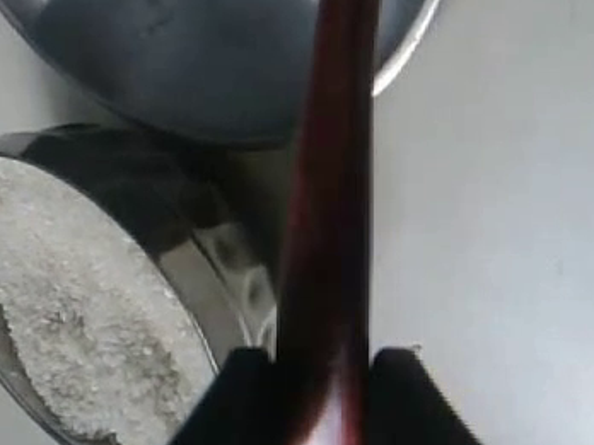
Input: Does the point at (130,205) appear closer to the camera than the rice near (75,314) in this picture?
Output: yes
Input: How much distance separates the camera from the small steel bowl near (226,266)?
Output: Roughly 25.7 cm from the viewpoint.
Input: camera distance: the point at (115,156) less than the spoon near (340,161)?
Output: no
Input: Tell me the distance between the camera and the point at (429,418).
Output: Approximately 9.5 cm.
